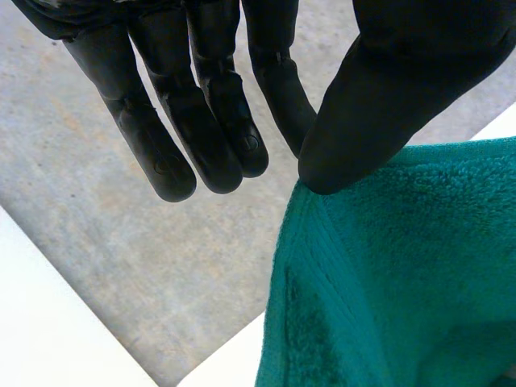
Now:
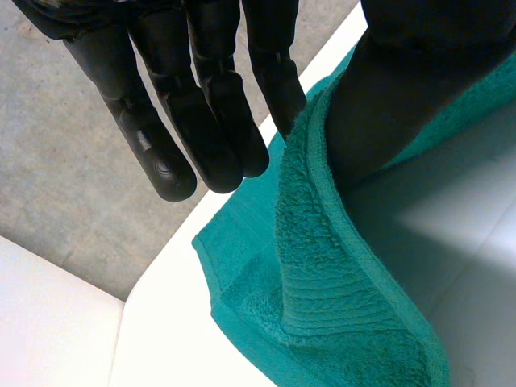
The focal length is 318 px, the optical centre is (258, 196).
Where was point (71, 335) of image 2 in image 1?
out of view
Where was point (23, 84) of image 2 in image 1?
[147, 201]
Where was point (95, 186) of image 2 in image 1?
[174, 287]
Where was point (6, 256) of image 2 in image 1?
[93, 334]
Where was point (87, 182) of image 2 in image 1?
[169, 283]
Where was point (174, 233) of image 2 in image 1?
[226, 342]
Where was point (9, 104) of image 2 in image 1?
[133, 213]
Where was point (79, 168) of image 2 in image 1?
[166, 270]
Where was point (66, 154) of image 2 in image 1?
[160, 257]
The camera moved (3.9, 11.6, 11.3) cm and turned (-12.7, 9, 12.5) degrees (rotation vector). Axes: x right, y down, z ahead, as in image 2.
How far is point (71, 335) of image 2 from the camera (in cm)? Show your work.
Match in image 1: out of view, so can't triangulate
Depth ≈ 47.2 cm
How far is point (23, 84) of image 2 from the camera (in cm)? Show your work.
Match in image 1: (147, 201)
Lens distortion: small
Without the rotation = (147, 201) rotated by (12.7, -9, -12.5) degrees = (82, 160)
Shift in y = 160 - 84 = 76 px
Pixels from centre = 160 - 196 = -36 px
Depth = (focal length · move down - pixels from centre · move ahead) / shift = (318 · 11.6 - (-36) · 11.3) / 76 = (3688.8 - (-406.8)) / 76 = 4095.6 / 76 = 53.9 cm
